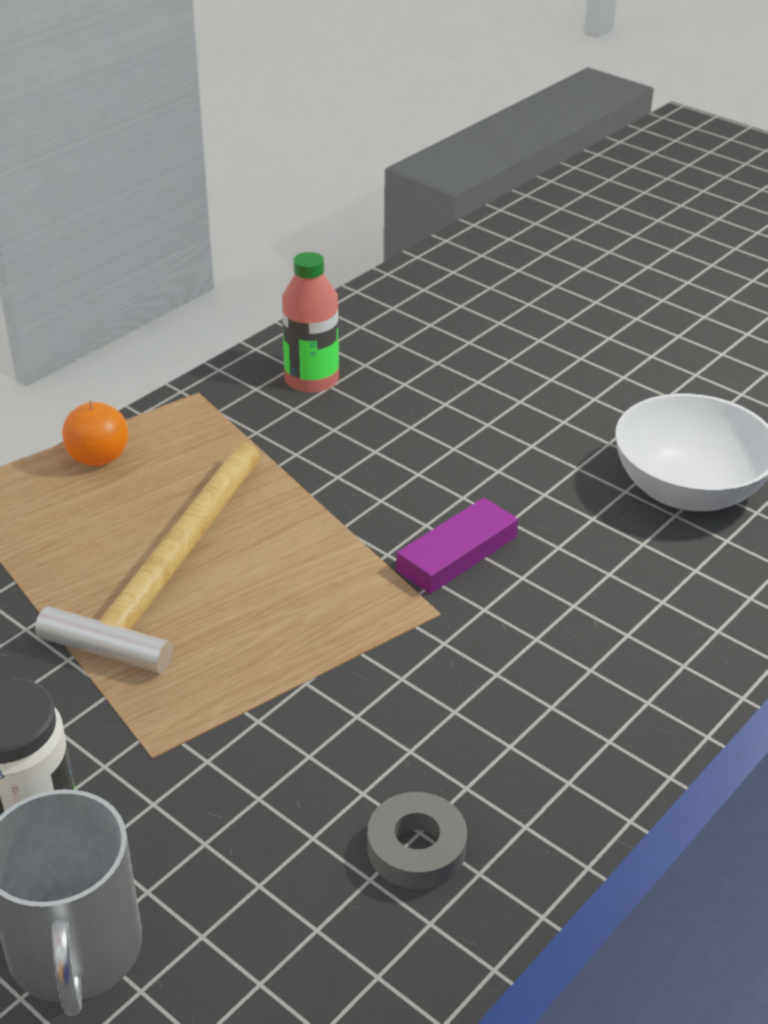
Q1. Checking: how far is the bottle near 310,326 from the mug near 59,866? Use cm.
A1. Best guess: 62.8 cm.

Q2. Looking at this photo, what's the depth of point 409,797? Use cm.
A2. It's about 100.6 cm away.

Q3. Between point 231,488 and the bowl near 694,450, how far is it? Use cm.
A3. It comes to 44.2 cm.

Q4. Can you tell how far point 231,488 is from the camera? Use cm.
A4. Depth: 128.3 cm.

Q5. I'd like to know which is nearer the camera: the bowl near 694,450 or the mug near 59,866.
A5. It looks like the mug is nearer.

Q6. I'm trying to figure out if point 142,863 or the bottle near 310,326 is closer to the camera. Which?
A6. Pretty sure it's point 142,863.

